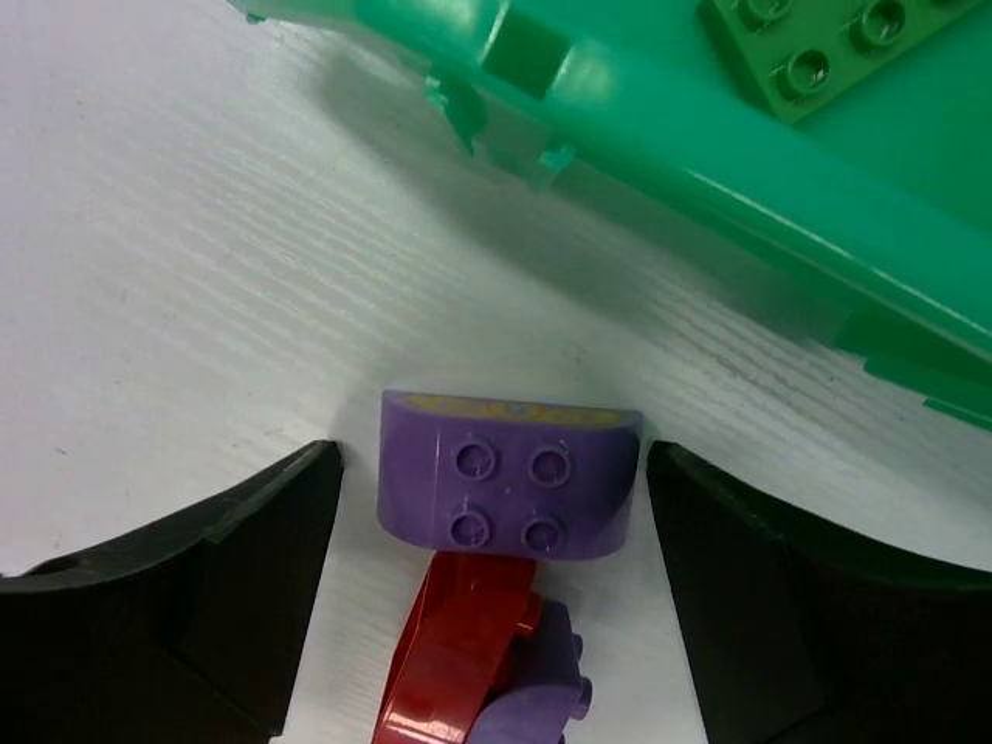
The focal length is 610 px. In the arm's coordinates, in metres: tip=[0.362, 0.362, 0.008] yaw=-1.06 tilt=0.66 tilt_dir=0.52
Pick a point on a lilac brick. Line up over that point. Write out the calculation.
Lilac brick: at (487, 476)
Going straight down, the gripper lands at: (490, 454)
Gap right in the image ≈ -0.001 m
Gap up in the image ≈ 0.000 m
Image right, in the arm's axes = (cos(yaw), sin(yaw)) = (cos(-1.06), sin(-1.06)) = (0.489, -0.872)
Image up, in the arm's axes = (-sin(yaw), cos(yaw)) = (0.872, 0.489)
Move = gap right × image right + gap up × image up = -0.001 × (0.489, -0.872) + 0.000 × (0.872, 0.489) = (0.000, 0.001) m
Goal = tip + move = (0.362, 0.362) + (0.000, 0.001) = (0.362, 0.363) m
Distance to move = √(0.000² + 0.001²) = 0.001 m
Lined up before moving (within 0.02 m)? 0.001 < 0.02, so yes
